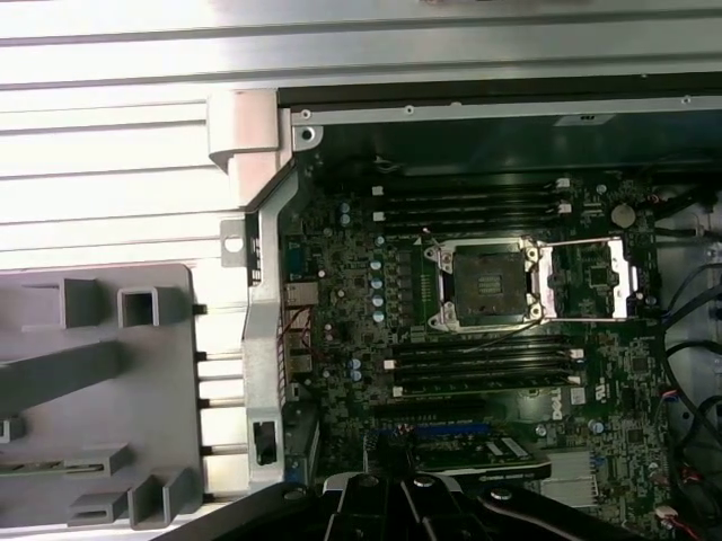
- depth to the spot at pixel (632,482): 36.2 cm
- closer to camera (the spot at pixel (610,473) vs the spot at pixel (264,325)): the spot at pixel (264,325)
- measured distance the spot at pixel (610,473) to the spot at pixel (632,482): 2.0 cm
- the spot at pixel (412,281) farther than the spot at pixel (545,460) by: 6.5 cm
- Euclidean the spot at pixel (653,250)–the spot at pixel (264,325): 33.2 cm
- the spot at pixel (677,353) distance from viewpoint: 37.9 cm
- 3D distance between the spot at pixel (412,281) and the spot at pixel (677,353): 23.9 cm
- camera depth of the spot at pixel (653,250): 36.9 cm
